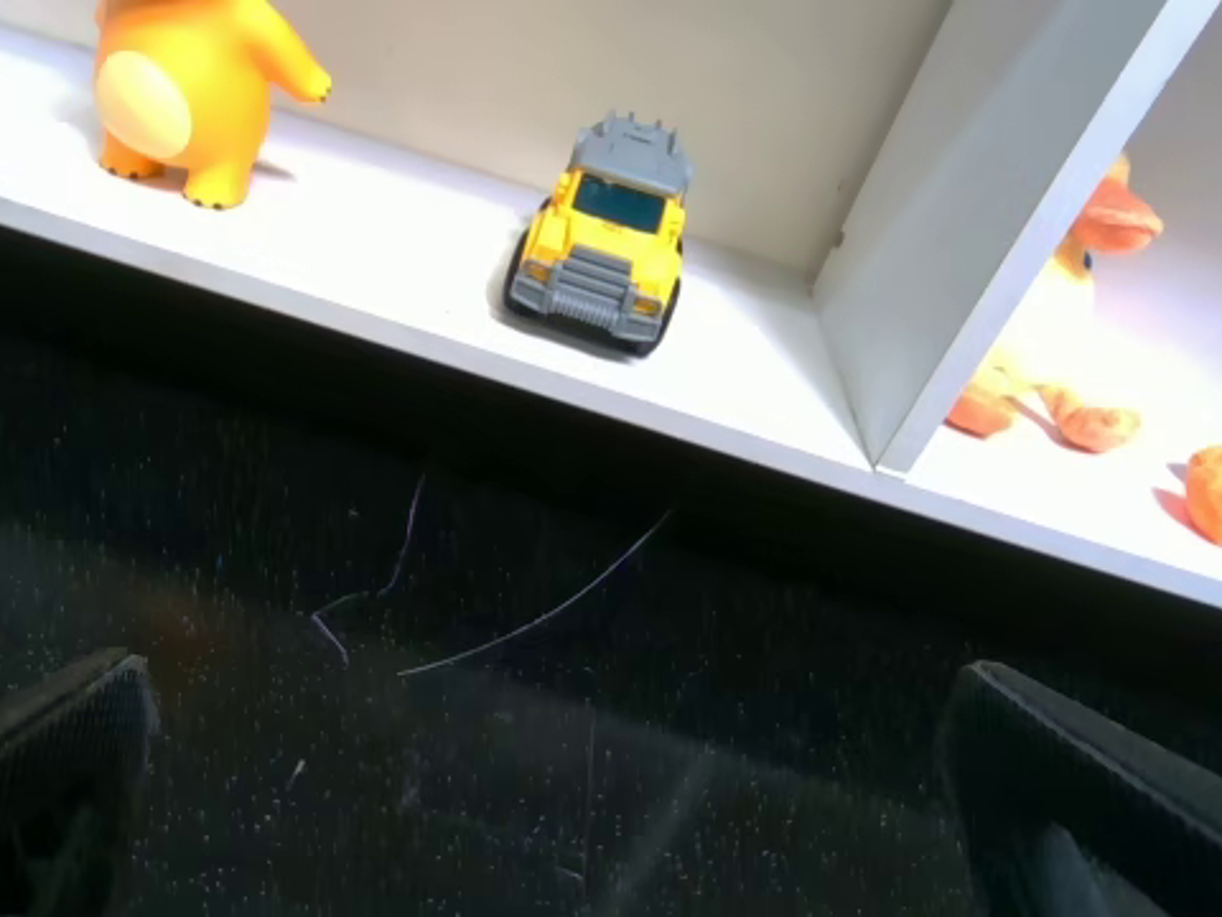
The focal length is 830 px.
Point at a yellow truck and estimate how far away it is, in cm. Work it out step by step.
Position in the image: (596, 266)
Edge pixels: (546, 204), (681, 250)
Apparent size = √((681 − 546)² + (250 − 204)²) = 143 px
Real size ≈ 5.2 cm
Depth = focal length × real size / apparent size = 830 × 5.2 / 143 = 30.2 cm
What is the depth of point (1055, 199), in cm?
24.2
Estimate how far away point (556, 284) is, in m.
0.298
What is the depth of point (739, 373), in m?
0.334
